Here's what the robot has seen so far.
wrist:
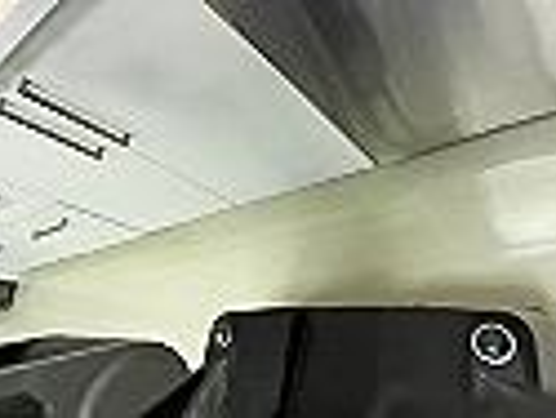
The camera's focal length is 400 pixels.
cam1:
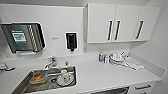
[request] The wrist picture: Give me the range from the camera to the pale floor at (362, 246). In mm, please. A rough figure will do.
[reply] Measured from the camera, the pale floor at (362, 246) is 1065 mm away.
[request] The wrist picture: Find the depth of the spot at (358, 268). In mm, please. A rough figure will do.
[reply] Seen from the camera, the spot at (358, 268) lies at a depth of 1049 mm.
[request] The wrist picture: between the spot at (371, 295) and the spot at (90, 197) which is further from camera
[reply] Comparing the spot at (90, 197) and the spot at (371, 295), the more distant object is the spot at (90, 197).
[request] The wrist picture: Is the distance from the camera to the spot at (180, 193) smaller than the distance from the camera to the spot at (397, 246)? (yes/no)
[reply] no
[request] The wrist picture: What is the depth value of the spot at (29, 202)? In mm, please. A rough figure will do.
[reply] The z-distance from the camera to the spot at (29, 202) is 1364 mm.
